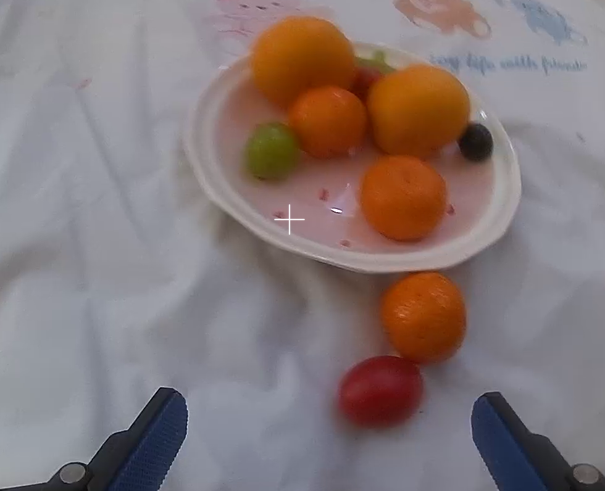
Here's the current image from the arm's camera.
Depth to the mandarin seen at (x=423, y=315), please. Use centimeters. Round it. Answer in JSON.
{"answer_cm": 15}
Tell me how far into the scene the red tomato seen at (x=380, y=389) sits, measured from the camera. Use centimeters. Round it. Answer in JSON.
{"answer_cm": 14}
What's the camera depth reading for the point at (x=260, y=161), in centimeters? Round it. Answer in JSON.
{"answer_cm": 20}
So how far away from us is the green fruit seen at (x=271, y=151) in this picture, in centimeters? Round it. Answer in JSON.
{"answer_cm": 20}
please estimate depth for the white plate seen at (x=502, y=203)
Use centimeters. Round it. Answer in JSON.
{"answer_cm": 19}
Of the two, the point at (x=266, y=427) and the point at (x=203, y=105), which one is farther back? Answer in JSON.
{"answer": "point at (x=203, y=105)"}
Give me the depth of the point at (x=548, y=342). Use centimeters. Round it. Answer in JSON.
{"answer_cm": 17}
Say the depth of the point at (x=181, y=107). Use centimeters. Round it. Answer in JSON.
{"answer_cm": 22}
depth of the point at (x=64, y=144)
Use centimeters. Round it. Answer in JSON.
{"answer_cm": 20}
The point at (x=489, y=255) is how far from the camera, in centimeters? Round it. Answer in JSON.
{"answer_cm": 19}
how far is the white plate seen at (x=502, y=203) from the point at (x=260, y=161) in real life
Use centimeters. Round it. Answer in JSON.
{"answer_cm": 14}
